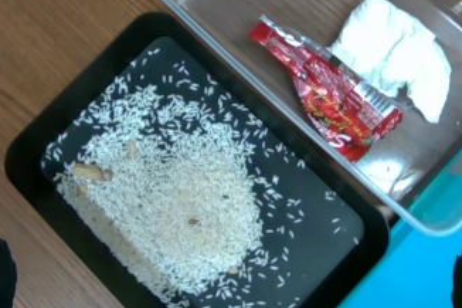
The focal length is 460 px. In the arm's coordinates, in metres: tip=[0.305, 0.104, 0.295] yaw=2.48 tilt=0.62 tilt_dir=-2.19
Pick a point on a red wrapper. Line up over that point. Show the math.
Red wrapper: pixel (353, 114)
Where the gripper would land: (245, 201)
Gap right in the picture ≈ 0.085 m
Gap up in the picture ≈ 0.070 m
Picture right, in the arm's axes = (cos(yaw), sin(yaw)) = (cos(2.48), sin(2.48)) = (-0.789, 0.614)
Picture up, in the arm's axes = (-sin(yaw), cos(yaw)) = (-0.614, -0.789)
Move = gap right × picture right + gap up × picture up = 0.085 × (-0.789, 0.614) + 0.070 × (-0.614, -0.789) = (-0.110, -0.003) m
Target = tip + move = (0.305, 0.104) + (-0.110, -0.003) = (0.195, 0.101) m
Distance to move = √((-0.110)² + (-0.003)²) = 0.110 m
Lined up before the move (within 0.02 m)? 0.110 ≥ 0.02, so no
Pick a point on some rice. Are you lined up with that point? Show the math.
Rice: pixel (170, 213)
Where the gripper would land: (245, 201)
Gap right in the picture ≈ -0.064 m
Gap up in the picture ≈ -0.011 m
Picture right, in the arm's axes = (cos(yaw), sin(yaw)) = (cos(2.48), sin(2.48)) = (-0.789, 0.614)
Picture up, in the arm's axes = (-sin(yaw), cos(yaw)) = (-0.614, -0.789)
Move = gap right × picture right + gap up × picture up = -0.064 × (-0.789, 0.614) + (-0.011) × (-0.614, -0.789) = (0.057, -0.031) m
Target = tip + move = (0.305, 0.104) + (0.057, -0.031) = (0.362, 0.073) m
Distance to move = √(0.057² + (-0.031)²) = 0.065 m
Lined up (within 0.02 m)? 0.065 ≥ 0.02, so no
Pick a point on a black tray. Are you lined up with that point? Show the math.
Black tray: pixel (315, 256)
Where the gripper would land: (245, 201)
Gap right in the picture ≈ 0.059 m
Gap up in the picture ≈ -0.044 m
Picture right, in the arm's axes = (cos(yaw), sin(yaw)) = (cos(2.48), sin(2.48)) = (-0.789, 0.614)
Picture up, in the arm's axes = (-sin(yaw), cos(yaw)) = (-0.614, -0.789)
Move = gap right × picture right + gap up × picture up = 0.059 × (-0.789, 0.614) + (-0.044) × (-0.614, -0.789) = (-0.020, 0.071) m
Target = tip + move = (0.305, 0.104) + (-0.020, 0.071) = (0.285, 0.175) m
Distance to move = √((-0.020)² + 0.071²) = 0.074 m
Lined up (within 0.02 m)? 0.074 ≥ 0.02, so no
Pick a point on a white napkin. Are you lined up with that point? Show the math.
White napkin: pixel (384, 46)
Where the gripper would land: (245, 201)
Gap right in the picture ≈ 0.113 m
Gap up in the picture ≈ 0.126 m
Picture right, in the arm's axes = (cos(yaw), sin(yaw)) = (cos(2.48), sin(2.48)) = (-0.789, 0.614)
Picture up, in the arm's axes = (-sin(yaw), cos(yaw)) = (-0.614, -0.789)
Move = gap right × picture right + gap up × picture up = 0.113 × (-0.789, 0.614) + 0.126 × (-0.614, -0.789) = (-0.167, -0.030) m
Target = tip + move = (0.305, 0.104) + (-0.167, -0.030) = (0.138, 0.074) m
Distance to move = √((-0.167)² + (-0.030)²) = 0.170 m
Lined up (within 0.02 m)? 0.170 ≥ 0.02, so no
